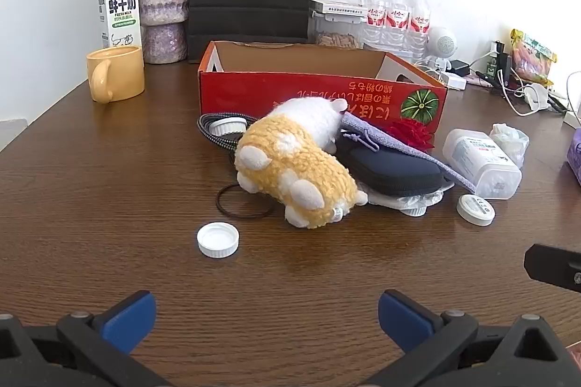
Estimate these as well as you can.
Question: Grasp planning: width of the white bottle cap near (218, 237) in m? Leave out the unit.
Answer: 0.030

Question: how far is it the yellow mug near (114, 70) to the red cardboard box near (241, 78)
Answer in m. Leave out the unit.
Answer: 0.232

